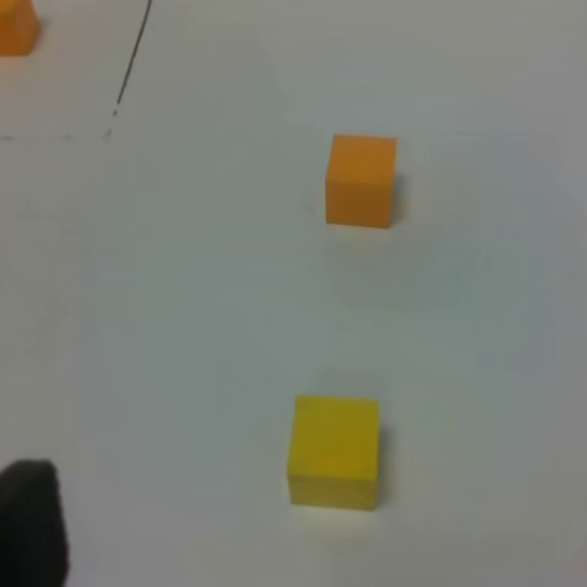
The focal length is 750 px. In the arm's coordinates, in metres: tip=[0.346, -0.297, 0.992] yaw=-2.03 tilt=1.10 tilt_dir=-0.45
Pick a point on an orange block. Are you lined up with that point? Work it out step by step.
Orange block: at (361, 181)
Spot straight below the gripper: below the picture
Gap right in the picture ≈ 0.035 m
Gap up in the picture ≈ 0.228 m
Picture right, in the arm's axes = (cos(yaw), sin(yaw)) = (cos(-2.03), sin(-2.03)) = (-0.443, -0.896)
Picture up, in the arm's axes = (-sin(yaw), cos(yaw)) = (0.896, -0.443)
Move = gap right · picture right + gap up · picture up = 0.035 · (-0.443, -0.896) + 0.228 · (0.896, -0.443) = (0.189, -0.132) m
New position = tip + move = (0.346, -0.297) + (0.189, -0.132) = (0.535, -0.429) m
Length of the move = √(0.189² + (-0.132)²) = 0.231 m
Lined up (within 0.02 m)? 0.231 ≥ 0.02, so no
